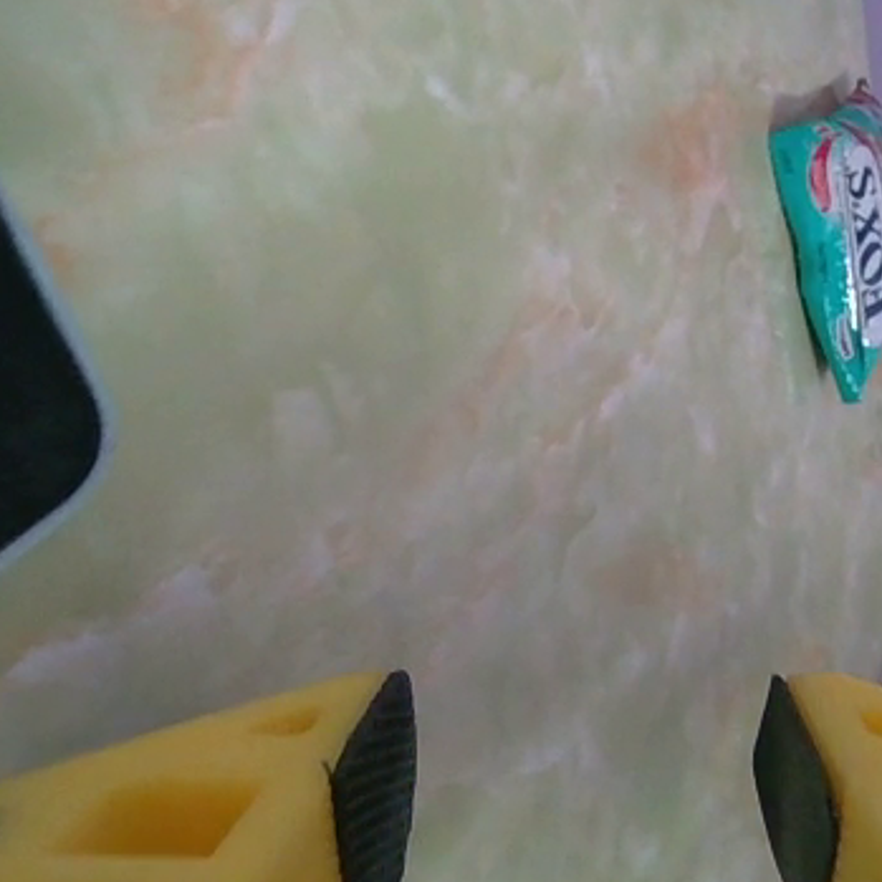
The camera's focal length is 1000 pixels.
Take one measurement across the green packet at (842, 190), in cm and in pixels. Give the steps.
True size ~ 15.0 cm
Edges: (821, 90), (879, 364)
Size in pixels = sqrt((879 - 821)**2 + (364 - 90)**2) = 280 px
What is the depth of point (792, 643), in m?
0.435
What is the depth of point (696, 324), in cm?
35.9
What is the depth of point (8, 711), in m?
0.139
